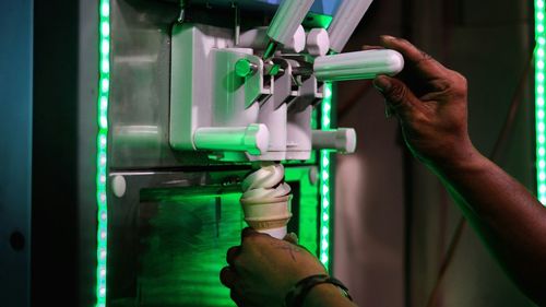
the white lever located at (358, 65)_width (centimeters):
2.9
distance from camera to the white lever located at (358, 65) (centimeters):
111.8
